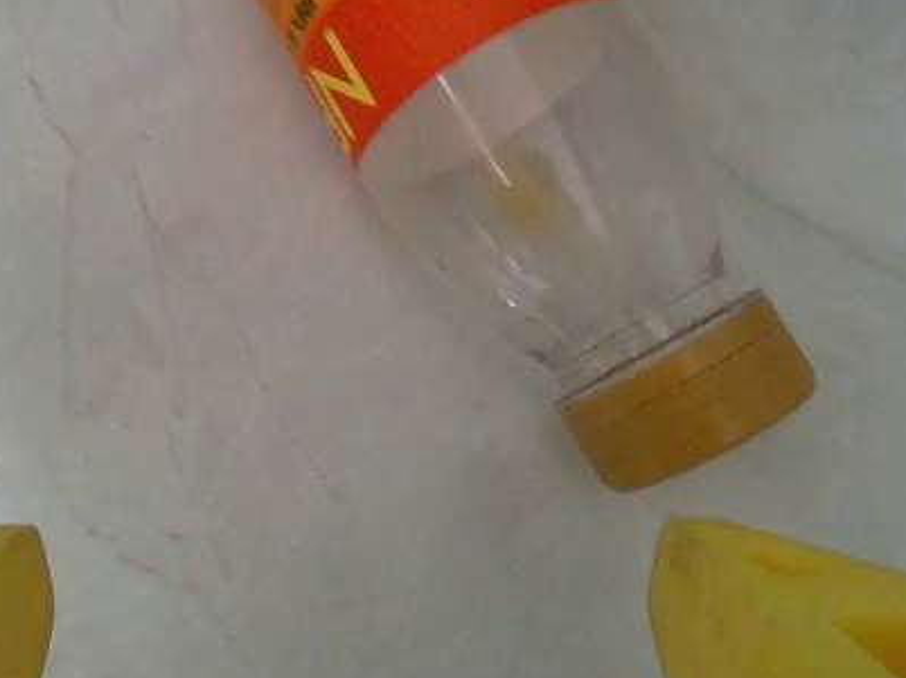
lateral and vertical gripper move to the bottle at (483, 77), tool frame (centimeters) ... right: 2, up: 3
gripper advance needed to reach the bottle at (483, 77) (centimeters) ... 7
